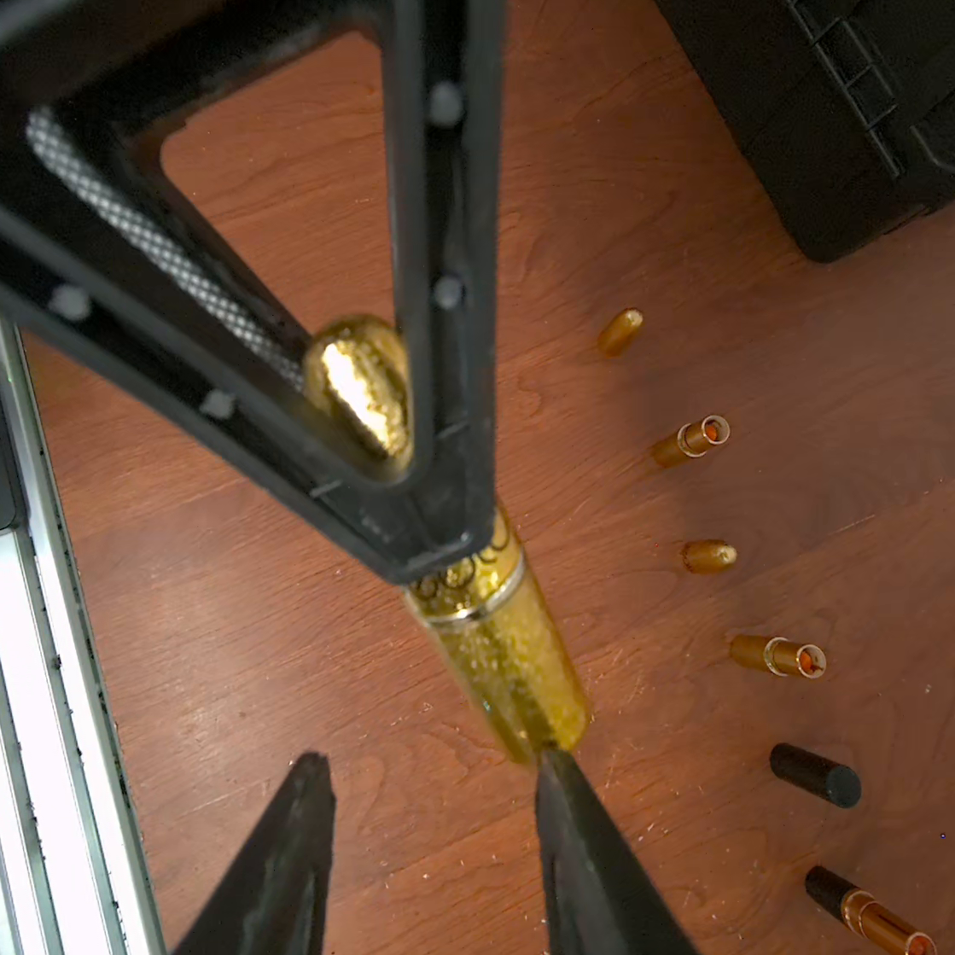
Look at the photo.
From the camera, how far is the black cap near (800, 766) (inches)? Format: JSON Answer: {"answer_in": 12.9}
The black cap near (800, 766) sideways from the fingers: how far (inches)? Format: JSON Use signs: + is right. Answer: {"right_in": 8.0}
